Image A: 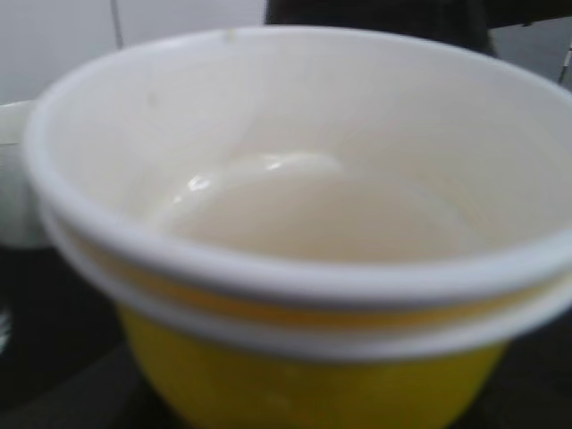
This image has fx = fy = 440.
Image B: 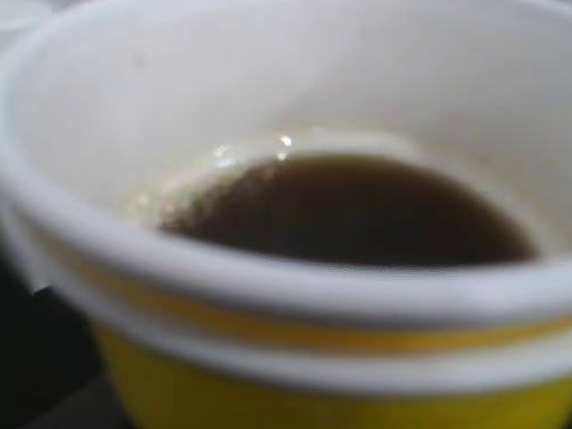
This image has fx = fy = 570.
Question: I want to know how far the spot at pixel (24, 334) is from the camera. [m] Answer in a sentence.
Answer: Seen from the camera, the spot at pixel (24, 334) lies at a depth of 0.253 m.

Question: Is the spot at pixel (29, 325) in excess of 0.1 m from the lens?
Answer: yes

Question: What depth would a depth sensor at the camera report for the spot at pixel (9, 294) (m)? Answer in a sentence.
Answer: Judging by eye, the spot at pixel (9, 294) is 0.273 m from the camera.

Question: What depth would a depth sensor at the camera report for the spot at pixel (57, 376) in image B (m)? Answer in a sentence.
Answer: The camera's distance to the spot at pixel (57, 376) in image B comes out to 0.235 m.

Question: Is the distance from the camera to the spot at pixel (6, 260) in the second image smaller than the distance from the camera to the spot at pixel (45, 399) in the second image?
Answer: no

